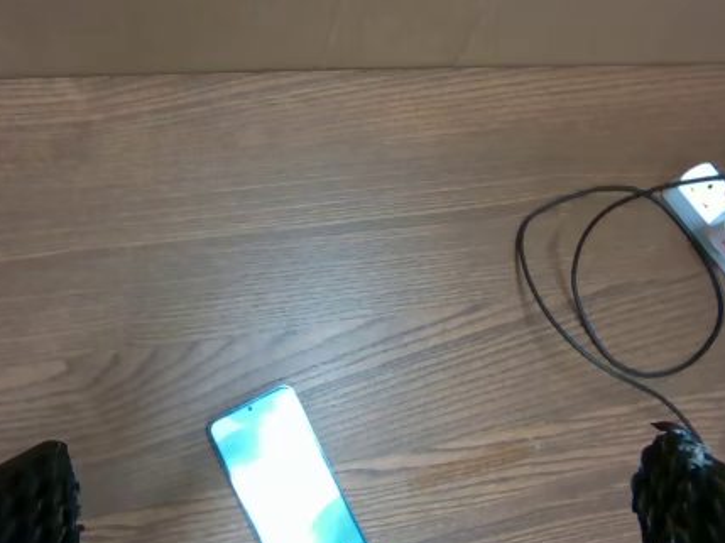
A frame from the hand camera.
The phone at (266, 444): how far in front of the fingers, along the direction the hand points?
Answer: 27.0 centimetres
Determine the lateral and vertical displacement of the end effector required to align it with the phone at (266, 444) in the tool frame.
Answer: left: 6.1 centimetres / down: 24.6 centimetres
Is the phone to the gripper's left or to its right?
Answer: left
